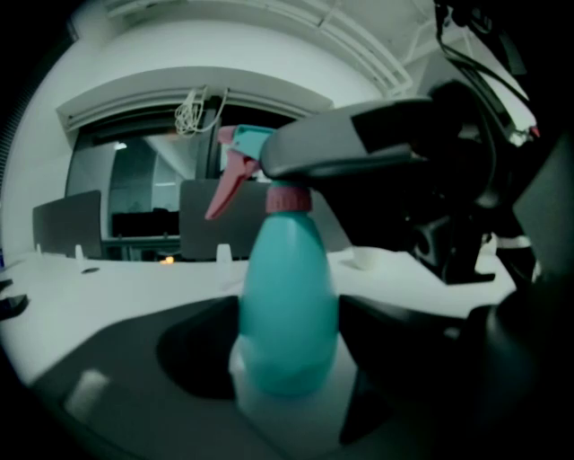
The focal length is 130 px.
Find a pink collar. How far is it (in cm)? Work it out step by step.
Pixel: (289, 199)
Endpoints: (266, 200), (310, 197)
Size in pixels = √((310 − 266)² + (200 − 197)²) = 44 px
Actual size ≈ 2.9 cm
Distance from the camera = focal length × actual size ÷ size in pixels = 130 × 2.9 ÷ 44 = 8.6 cm
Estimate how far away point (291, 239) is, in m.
0.076
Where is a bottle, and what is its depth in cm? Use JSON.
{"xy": [287, 305], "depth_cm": 4.9}
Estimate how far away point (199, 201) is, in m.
0.344
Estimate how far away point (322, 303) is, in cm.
5.3
